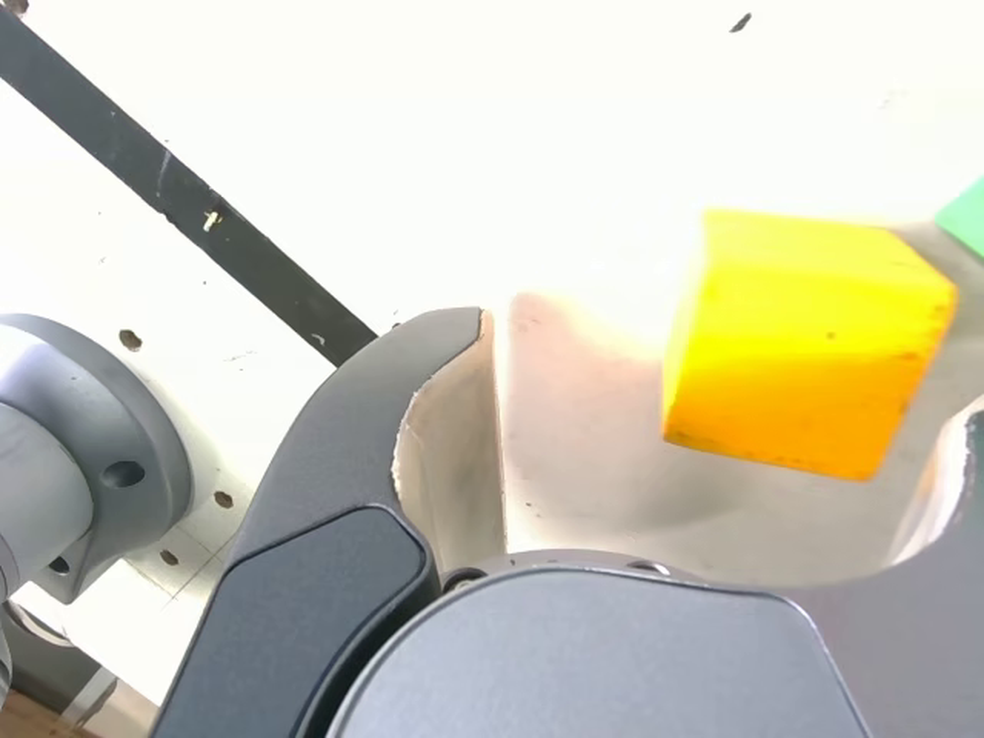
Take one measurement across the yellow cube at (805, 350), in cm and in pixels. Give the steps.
Actual span: about 5.3 cm
Edges: (782, 465), (832, 222)
Span in the image = sqrt((832 - 782)^2 + (465 - 222)^2) = 248 px
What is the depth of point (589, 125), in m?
0.14
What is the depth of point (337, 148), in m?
0.15
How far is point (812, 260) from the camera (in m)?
0.11
